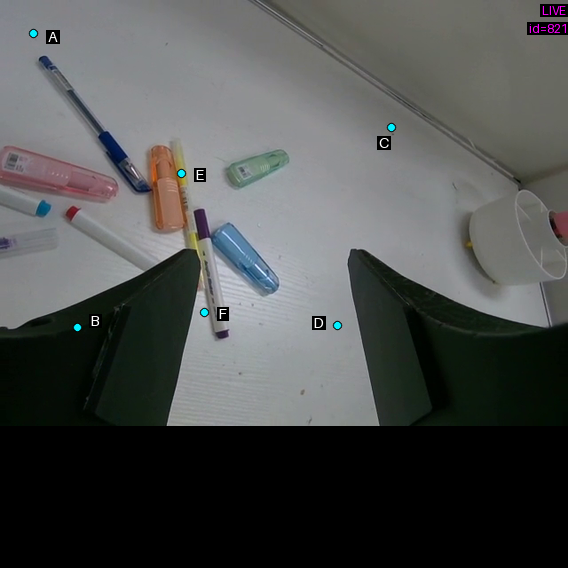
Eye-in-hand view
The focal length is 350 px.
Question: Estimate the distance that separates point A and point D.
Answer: approximately 0.412 metres

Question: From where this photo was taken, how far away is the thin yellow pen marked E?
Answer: approximately 0.338 metres

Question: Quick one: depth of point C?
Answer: approximately 0.588 metres

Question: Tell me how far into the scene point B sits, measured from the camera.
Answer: approximately 0.068 metres

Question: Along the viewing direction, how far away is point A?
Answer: approximately 0.309 metres

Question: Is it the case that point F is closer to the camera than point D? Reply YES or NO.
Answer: YES

